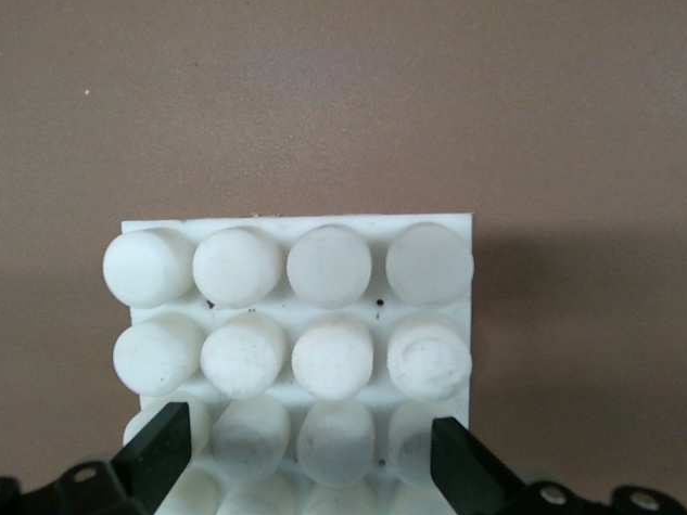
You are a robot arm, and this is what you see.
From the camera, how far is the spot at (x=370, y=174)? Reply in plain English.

Close to 15.6 centimeters.

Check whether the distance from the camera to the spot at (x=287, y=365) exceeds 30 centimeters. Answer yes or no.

No

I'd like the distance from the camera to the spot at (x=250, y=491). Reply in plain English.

I'd estimate 14.3 centimeters.

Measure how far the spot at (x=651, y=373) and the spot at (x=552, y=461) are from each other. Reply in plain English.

I get 5.0 centimeters.

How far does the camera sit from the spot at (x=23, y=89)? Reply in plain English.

Roughly 16.8 centimeters from the viewpoint.

